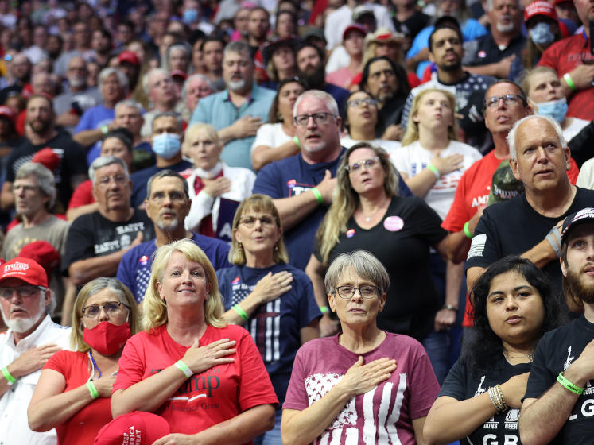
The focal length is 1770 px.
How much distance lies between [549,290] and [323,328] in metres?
3.21

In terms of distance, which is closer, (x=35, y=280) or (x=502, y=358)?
(x=502, y=358)

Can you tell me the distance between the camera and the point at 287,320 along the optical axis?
9.17m

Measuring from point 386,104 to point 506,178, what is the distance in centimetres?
503

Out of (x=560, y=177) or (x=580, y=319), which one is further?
(x=560, y=177)

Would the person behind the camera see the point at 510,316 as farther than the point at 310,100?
No

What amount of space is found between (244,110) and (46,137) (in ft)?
7.86

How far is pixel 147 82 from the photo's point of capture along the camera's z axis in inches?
714

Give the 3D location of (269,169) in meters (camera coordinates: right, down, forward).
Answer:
(-0.19, -0.35, 11.76)

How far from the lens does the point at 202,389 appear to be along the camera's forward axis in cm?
751

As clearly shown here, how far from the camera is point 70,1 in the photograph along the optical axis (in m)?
34.1

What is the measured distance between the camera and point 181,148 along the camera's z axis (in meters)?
14.1

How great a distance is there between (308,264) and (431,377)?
305cm

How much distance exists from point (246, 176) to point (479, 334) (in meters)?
5.76

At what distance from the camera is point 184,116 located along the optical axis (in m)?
16.9

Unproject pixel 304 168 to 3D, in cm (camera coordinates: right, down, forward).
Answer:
(5, -36, 1159)

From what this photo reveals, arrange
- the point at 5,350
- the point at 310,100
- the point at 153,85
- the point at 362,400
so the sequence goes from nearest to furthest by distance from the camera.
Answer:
the point at 362,400 → the point at 5,350 → the point at 310,100 → the point at 153,85

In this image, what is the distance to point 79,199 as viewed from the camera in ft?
46.3

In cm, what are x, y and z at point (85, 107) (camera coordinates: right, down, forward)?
(-243, -132, 2030)

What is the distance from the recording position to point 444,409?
6.68 meters

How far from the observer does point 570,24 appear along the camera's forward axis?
15.1 metres

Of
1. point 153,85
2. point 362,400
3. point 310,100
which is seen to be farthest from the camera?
point 153,85

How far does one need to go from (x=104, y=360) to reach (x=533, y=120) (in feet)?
7.77
